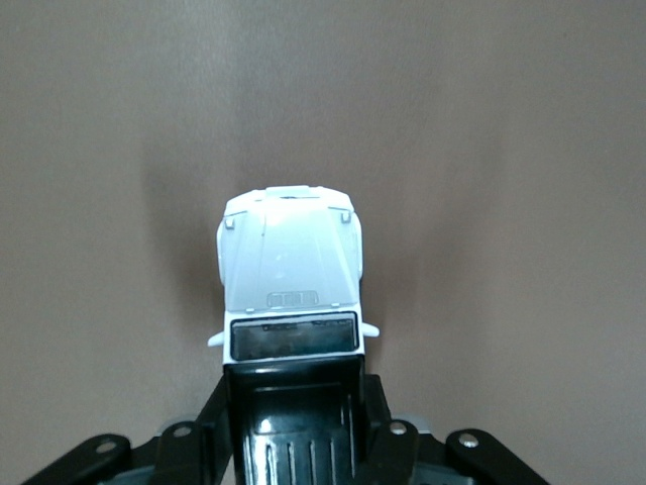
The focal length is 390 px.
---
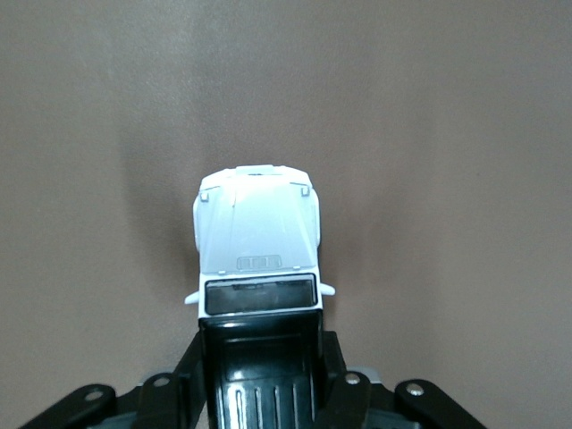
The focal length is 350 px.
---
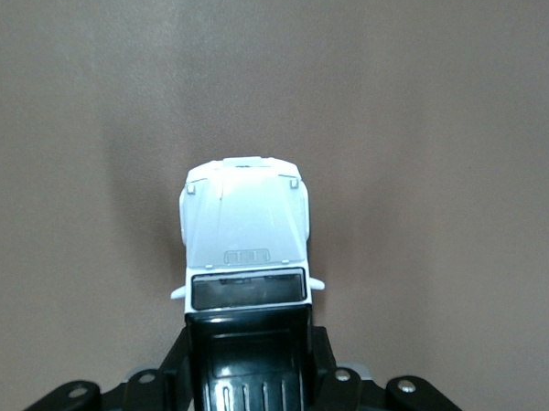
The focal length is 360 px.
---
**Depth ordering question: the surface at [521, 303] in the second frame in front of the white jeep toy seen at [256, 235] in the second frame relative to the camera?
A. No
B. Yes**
A. No

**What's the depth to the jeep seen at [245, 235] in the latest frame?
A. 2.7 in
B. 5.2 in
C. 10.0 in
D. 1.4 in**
B. 5.2 in

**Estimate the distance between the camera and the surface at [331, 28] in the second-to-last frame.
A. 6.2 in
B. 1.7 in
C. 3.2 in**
A. 6.2 in

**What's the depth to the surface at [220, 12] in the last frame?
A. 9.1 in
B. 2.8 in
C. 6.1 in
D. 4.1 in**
C. 6.1 in

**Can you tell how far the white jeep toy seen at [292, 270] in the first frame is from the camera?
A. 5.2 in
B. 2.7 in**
A. 5.2 in

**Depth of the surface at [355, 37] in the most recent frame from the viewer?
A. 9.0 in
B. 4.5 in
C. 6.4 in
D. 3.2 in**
C. 6.4 in

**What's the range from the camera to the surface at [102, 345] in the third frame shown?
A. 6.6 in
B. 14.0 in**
A. 6.6 in

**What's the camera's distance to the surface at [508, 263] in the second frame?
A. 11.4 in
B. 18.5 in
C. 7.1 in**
C. 7.1 in

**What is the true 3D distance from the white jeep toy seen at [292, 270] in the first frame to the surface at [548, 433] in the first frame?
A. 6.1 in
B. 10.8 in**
A. 6.1 in

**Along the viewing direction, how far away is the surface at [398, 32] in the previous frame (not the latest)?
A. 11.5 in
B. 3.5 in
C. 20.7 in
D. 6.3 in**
D. 6.3 in

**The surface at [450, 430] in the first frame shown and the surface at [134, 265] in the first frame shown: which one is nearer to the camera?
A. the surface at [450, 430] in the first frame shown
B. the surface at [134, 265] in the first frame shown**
B. the surface at [134, 265] in the first frame shown

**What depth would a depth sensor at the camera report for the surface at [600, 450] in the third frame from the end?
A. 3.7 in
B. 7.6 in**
B. 7.6 in

